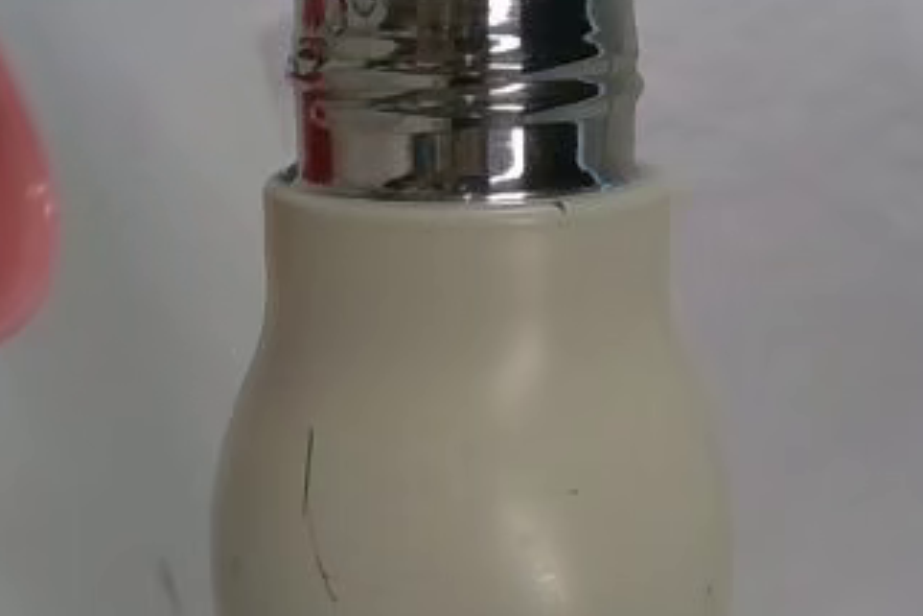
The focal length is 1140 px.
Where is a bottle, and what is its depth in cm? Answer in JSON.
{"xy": [470, 551], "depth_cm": 12.0}
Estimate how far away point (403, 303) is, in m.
0.117
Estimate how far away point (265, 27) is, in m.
0.559
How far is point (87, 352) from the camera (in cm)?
32.1
